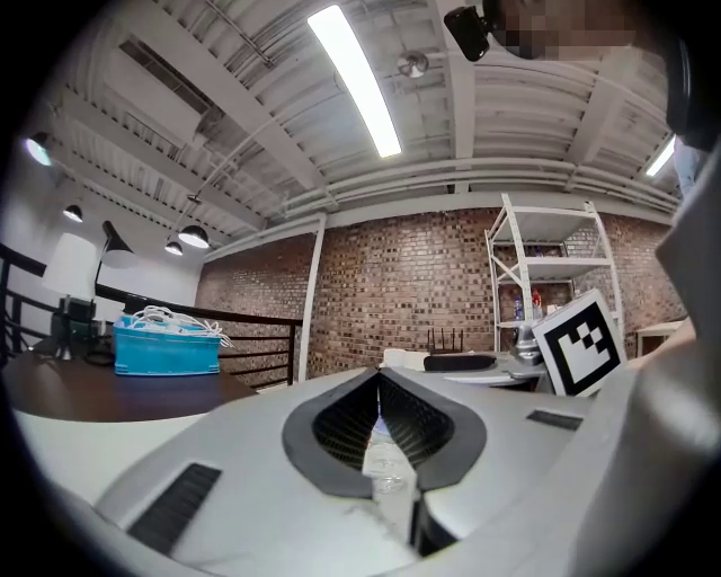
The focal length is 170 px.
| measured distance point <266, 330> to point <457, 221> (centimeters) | 294 |
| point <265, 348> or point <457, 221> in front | point <457, 221> |
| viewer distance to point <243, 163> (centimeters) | 164 |
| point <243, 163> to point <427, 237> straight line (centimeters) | 253 |
